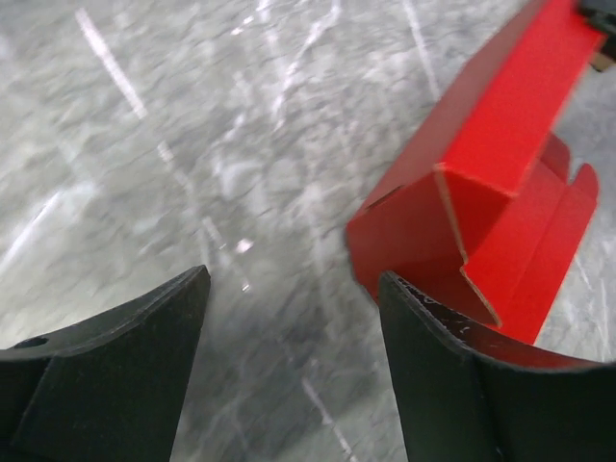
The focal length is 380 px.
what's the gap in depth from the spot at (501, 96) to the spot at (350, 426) 5 cm
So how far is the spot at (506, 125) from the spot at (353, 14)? 17 cm
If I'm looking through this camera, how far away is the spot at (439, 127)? 15 cm
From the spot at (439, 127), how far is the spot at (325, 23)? 13 cm
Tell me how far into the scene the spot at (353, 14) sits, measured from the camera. 24 cm
